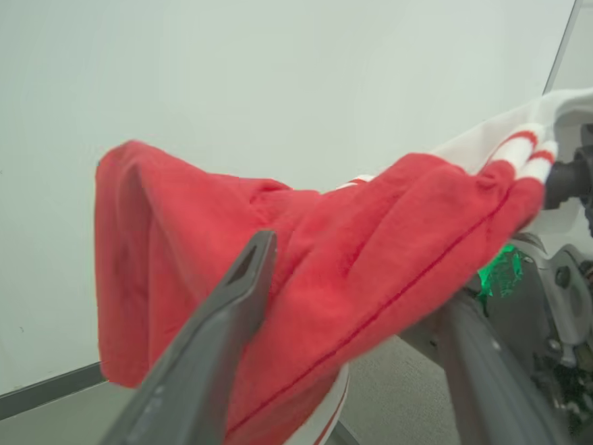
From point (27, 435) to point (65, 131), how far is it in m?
0.48

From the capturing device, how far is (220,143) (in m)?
0.60

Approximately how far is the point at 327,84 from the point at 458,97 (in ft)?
1.71

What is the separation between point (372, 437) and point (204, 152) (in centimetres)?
52.5

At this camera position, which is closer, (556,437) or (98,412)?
(556,437)

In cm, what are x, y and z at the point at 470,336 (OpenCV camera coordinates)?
(4.0, 2.6, 6.9)

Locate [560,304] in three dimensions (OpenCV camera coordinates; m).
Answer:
(0.102, 0.032, 0.111)

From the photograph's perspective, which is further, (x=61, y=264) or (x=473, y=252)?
(x=61, y=264)

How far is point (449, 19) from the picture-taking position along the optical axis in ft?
2.60

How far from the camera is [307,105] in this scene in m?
0.67

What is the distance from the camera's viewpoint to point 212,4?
0.51m

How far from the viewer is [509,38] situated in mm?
844

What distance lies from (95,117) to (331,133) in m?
0.45

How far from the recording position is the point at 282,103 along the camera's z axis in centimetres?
64.1

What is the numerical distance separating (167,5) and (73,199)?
0.31m

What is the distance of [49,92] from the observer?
0.44 meters

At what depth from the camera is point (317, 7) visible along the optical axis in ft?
1.97

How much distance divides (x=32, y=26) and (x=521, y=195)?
1.779ft

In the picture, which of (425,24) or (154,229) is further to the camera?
(425,24)

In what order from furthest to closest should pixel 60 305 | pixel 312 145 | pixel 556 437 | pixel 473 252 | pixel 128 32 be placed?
1. pixel 312 145
2. pixel 60 305
3. pixel 128 32
4. pixel 473 252
5. pixel 556 437

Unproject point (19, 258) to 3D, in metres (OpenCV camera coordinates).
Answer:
(-0.390, 0.051, 0.489)

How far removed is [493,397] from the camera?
0.185ft

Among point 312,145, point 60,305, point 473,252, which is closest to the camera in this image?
point 473,252
